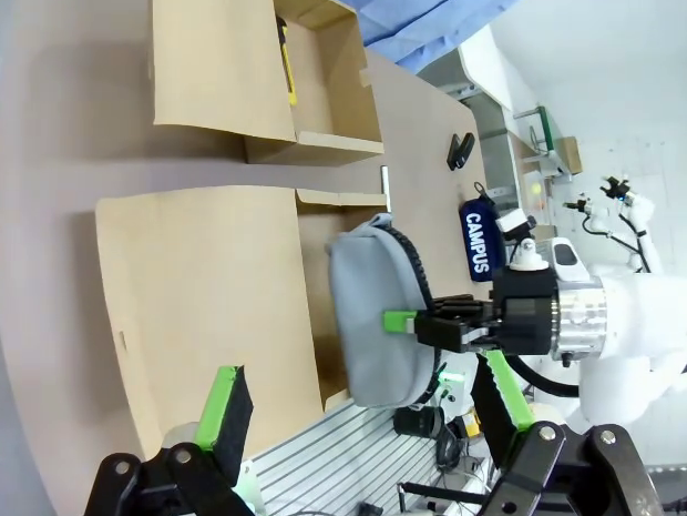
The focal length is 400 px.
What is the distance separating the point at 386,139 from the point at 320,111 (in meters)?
0.187

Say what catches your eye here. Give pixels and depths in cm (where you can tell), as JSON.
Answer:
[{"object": "yellow utility knife", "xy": [286, 63]}, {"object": "grey case", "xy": [369, 306], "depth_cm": 43.7}]

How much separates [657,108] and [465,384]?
265.8 cm

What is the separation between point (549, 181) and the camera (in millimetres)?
2410

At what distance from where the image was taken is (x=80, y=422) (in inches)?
11.29

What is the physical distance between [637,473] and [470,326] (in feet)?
0.980

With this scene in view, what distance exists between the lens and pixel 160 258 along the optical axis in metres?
0.304

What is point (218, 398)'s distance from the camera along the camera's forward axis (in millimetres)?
115

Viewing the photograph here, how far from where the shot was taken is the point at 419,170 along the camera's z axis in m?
0.829

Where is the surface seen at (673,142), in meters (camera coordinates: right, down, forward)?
(2.374, -0.846, 2.105)

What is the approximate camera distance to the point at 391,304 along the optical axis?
427 millimetres

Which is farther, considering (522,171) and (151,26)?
(522,171)

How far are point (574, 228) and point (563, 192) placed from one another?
1.175 ft

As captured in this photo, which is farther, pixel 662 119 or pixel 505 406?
pixel 662 119

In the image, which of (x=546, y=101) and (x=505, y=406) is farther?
(x=546, y=101)

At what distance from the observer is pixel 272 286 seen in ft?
1.248

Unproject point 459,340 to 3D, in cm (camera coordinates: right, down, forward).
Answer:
(10.8, 7.6, 35.8)

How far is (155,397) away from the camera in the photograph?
0.280 m
